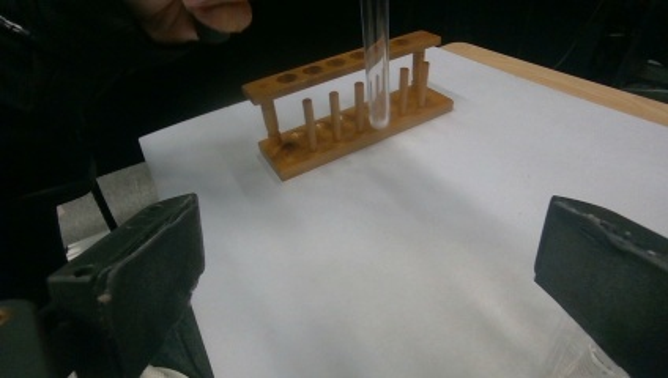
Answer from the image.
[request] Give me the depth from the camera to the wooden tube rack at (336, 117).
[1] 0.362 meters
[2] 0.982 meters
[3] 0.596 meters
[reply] [1]
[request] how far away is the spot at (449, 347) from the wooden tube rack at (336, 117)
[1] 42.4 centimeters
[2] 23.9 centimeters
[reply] [2]
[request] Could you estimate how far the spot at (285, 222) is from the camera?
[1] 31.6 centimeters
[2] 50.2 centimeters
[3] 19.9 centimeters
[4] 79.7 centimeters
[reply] [1]
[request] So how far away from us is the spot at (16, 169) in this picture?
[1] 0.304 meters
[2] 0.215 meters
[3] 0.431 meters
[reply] [1]
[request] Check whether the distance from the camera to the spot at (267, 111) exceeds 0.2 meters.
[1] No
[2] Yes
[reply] [2]
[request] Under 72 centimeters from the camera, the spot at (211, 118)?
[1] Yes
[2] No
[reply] [1]
